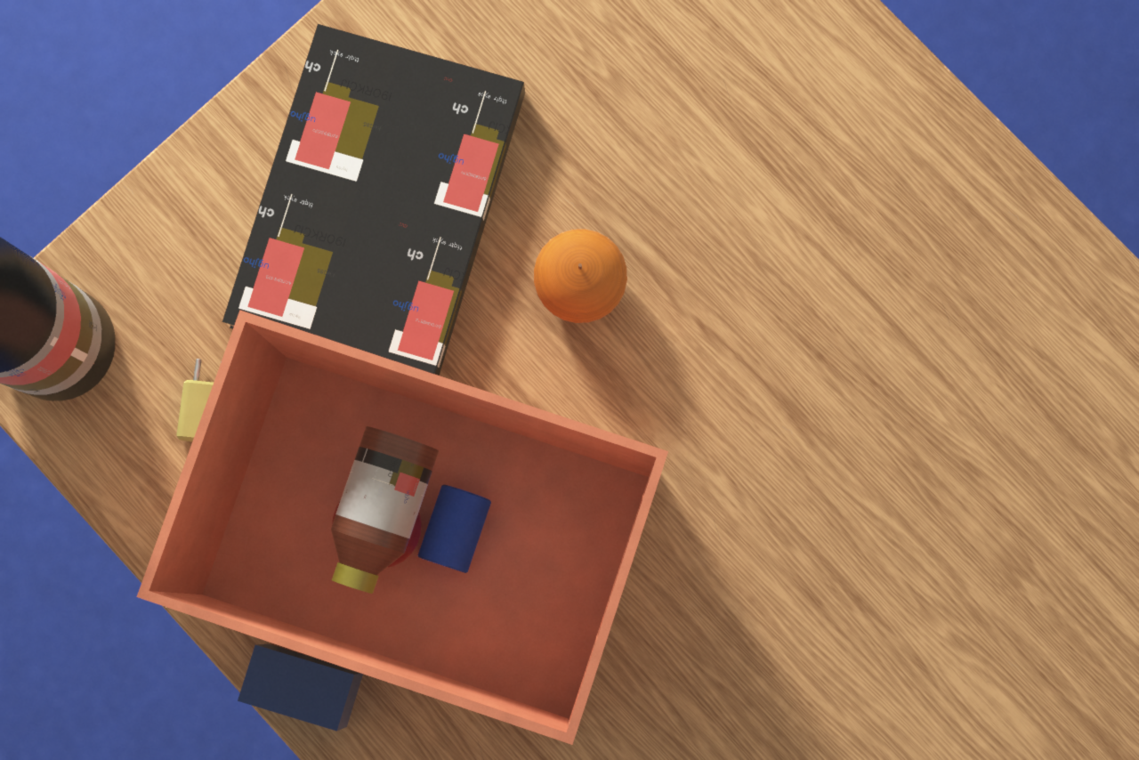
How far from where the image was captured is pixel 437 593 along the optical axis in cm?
136.8

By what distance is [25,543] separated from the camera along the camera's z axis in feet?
7.149

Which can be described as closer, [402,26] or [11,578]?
[402,26]

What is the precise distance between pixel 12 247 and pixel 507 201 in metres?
0.387

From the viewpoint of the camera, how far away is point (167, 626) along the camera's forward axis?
2.164 m

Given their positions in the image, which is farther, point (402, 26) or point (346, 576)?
point (402, 26)

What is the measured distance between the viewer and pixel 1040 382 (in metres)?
1.386

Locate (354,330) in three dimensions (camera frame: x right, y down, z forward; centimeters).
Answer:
(-15.9, -3.7, 136.7)

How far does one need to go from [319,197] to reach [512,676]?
0.385 meters

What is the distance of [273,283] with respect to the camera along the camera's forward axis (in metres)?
1.373

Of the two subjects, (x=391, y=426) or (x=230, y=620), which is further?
(x=391, y=426)

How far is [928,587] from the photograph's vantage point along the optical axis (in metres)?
1.367

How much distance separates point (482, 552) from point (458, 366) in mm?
142

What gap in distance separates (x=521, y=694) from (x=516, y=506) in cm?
13.8

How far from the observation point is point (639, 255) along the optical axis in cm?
140.2

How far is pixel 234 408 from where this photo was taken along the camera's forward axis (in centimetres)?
127.6

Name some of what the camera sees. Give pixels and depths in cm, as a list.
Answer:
- book (377,198): 138.0 cm
- block (300,686): 131.0 cm

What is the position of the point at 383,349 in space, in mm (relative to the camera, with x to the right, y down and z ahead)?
(-138, -23, 1365)
